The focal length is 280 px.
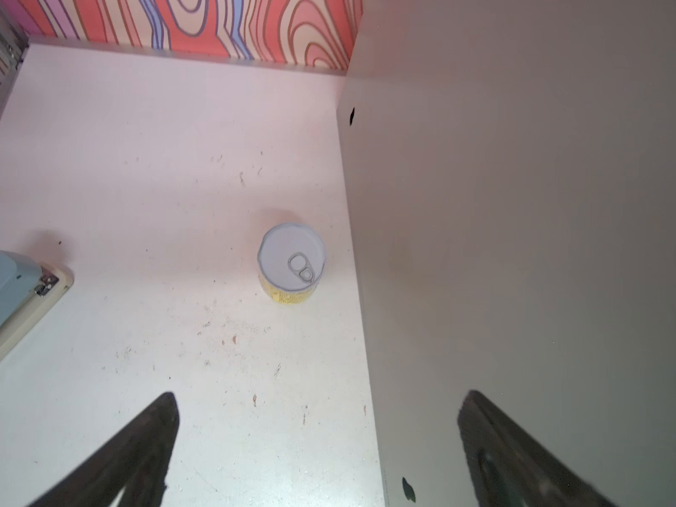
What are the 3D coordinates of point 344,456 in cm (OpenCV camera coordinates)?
(0.5, 19.9, 30.3)

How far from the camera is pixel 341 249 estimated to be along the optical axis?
384 millimetres

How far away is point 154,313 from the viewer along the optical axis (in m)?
0.304

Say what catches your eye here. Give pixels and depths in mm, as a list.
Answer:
- yellow can (291, 261): 299 mm

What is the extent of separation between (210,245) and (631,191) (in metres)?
0.354

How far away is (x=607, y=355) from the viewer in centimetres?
11.0

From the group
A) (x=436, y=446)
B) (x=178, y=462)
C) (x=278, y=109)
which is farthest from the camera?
(x=278, y=109)

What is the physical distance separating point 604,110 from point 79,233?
0.451m

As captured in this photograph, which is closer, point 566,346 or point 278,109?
point 566,346

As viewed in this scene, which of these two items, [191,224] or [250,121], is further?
[250,121]

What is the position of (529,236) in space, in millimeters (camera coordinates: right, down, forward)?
(87, -7, 138)

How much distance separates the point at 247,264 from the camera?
0.347 m

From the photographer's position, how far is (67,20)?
39.7cm

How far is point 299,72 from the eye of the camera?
479mm

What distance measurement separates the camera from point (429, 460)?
0.219 m

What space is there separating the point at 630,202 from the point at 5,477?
462mm

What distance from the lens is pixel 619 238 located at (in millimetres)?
105

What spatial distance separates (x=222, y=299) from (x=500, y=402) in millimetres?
279
